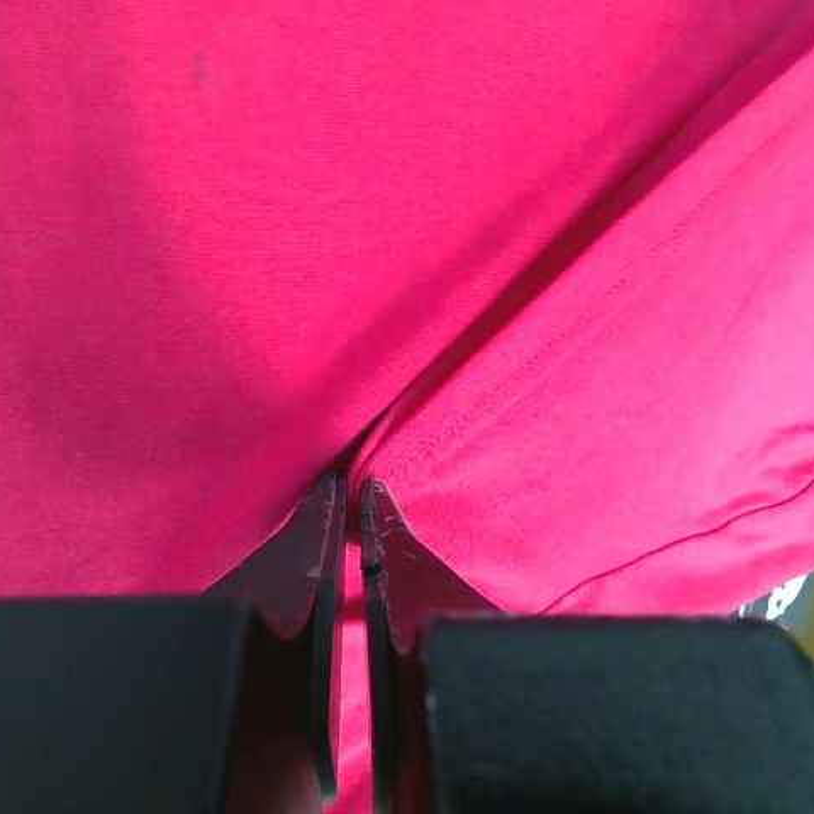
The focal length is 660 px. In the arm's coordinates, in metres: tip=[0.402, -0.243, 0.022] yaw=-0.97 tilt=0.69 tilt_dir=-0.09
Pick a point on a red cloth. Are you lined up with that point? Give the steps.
Red cloth: at (148, 250)
Spot straight below the gripper: (355, 499)
Error right in the picture ≈ -0.038 m
Error up in the picture ≈ 0.055 m
Picture right, in the arm's axes = (cos(yaw), sin(yaw)) = (cos(-0.97), sin(-0.97)) = (0.565, -0.825)
Picture up, in the arm's axes = (-sin(yaw), cos(yaw)) = (0.825, 0.565)
Move = error right × picture right + error up × picture up = -0.038 × (0.565, -0.825) + 0.055 × (0.825, 0.565) = (0.024, 0.062) m
Goal = tip + move = (0.402, -0.243) + (0.024, 0.062) = (0.426, -0.181) m
Distance to move = √(0.024² + 0.062²) = 0.066 m
Lined up (within 0.02 m)? 0.066 ≥ 0.02, so no
